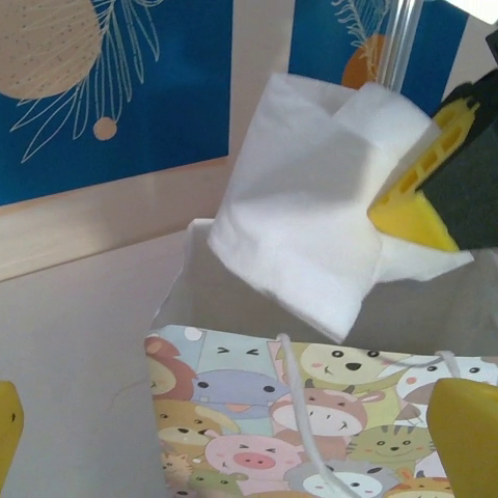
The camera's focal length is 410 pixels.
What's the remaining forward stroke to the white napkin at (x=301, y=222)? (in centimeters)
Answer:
11.7 cm
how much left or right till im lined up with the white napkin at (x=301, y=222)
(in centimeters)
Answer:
right 3.9 cm
